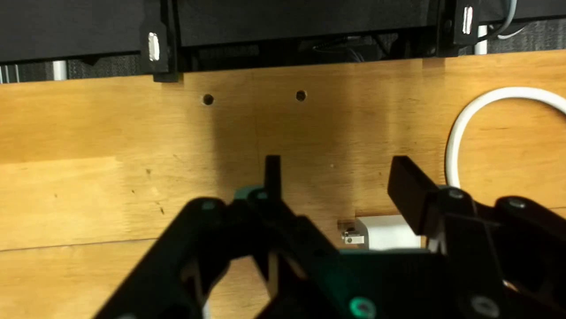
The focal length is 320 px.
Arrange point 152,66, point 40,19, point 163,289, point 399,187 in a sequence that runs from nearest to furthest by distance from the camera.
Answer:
point 163,289
point 399,187
point 152,66
point 40,19

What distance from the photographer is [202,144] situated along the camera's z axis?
0.29 metres

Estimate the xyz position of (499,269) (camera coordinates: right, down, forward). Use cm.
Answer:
(5.1, 2.6, 7.7)

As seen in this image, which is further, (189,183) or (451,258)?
(189,183)

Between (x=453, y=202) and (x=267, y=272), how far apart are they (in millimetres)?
71

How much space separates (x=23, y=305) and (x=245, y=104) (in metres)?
0.28

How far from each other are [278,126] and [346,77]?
0.245ft

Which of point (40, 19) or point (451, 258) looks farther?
point (40, 19)

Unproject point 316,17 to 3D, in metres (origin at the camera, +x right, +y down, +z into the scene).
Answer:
(0.028, -0.125, 0.281)

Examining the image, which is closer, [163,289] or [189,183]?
[163,289]

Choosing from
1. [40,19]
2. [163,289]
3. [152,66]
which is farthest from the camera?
[40,19]

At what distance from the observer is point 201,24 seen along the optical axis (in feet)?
0.91

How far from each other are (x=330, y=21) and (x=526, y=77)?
0.18 metres

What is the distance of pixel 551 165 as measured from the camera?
30.4 centimetres

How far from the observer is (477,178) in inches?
11.94

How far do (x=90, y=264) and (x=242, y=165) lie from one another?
0.17 metres

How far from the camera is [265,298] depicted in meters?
0.31

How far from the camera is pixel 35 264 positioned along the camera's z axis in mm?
296

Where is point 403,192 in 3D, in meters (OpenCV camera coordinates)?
(0.056, 0.015, 0.152)

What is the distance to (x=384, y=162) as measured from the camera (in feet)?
0.98

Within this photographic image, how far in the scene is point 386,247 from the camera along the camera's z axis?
11.19 inches

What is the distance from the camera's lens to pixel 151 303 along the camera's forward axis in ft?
0.25

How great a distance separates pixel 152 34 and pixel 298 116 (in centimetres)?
13.2
